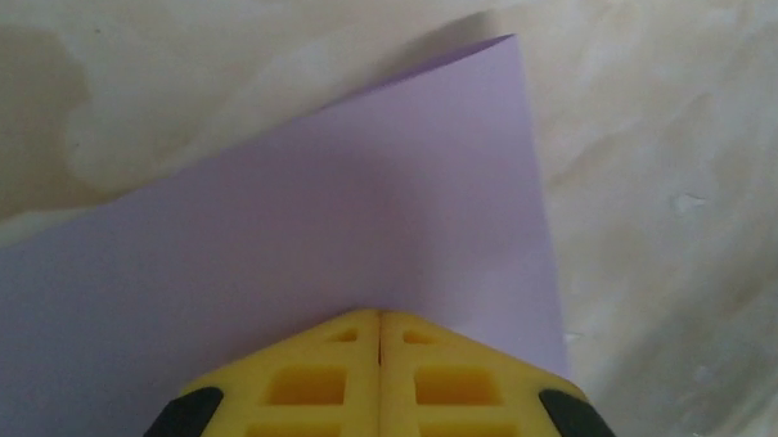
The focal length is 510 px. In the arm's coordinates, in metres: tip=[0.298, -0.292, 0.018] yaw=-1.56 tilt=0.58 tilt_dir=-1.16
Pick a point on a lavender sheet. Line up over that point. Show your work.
Lavender sheet: pixel (360, 212)
Where the gripper would land: (374, 331)
Offset right in the picture ≈ -0.004 m
Offset up in the picture ≈ 0.025 m
Picture right, in the arm's axes = (cos(yaw), sin(yaw)) = (cos(-1.56), sin(-1.56)) = (0.011, -1.000)
Picture up, in the arm's axes = (-sin(yaw), cos(yaw)) = (1.000, 0.011)
Move = offset right × picture right + offset up × picture up = -0.004 × (0.011, -1.000) + 0.025 × (1.000, 0.011) = (0.025, 0.004) m
Target = tip + move = (0.298, -0.292) + (0.025, 0.004) = (0.323, -0.288) m
Distance to move = √(0.025² + 0.004²) = 0.025 m
Lined up already (within 0.02 m)? 0.025 ≥ 0.02, so no
